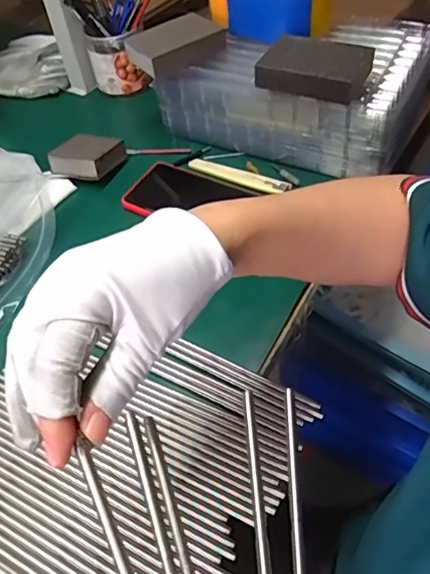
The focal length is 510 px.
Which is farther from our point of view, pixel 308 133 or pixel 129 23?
pixel 129 23

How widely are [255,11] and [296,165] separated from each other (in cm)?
18.1

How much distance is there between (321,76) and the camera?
46.9cm

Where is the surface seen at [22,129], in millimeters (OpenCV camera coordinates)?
(-281, -229, 724)

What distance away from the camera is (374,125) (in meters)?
0.49

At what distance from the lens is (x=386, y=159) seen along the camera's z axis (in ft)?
1.71

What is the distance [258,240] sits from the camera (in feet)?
0.93

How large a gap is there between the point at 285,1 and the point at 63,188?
323mm

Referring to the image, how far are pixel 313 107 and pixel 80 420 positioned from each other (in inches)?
15.85

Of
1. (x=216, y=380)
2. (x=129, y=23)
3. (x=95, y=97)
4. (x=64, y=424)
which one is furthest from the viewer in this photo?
(x=95, y=97)

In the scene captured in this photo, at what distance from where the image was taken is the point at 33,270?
1.690 ft

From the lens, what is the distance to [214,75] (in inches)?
21.66

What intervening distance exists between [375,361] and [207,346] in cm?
45.9

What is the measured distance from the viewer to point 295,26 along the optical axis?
555mm

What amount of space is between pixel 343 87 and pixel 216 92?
0.477 ft

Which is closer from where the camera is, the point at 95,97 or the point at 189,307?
the point at 189,307

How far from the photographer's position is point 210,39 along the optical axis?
1.847ft

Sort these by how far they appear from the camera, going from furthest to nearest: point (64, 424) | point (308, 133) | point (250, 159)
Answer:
point (250, 159) > point (308, 133) > point (64, 424)

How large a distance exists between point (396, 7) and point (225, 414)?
1130mm

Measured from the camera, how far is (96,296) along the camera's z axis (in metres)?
0.22

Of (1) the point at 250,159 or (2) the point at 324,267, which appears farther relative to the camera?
(1) the point at 250,159

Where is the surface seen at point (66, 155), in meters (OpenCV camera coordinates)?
(-0.173, -0.153, 0.580)

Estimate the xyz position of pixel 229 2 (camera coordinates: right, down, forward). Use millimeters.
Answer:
(16, -327, 565)
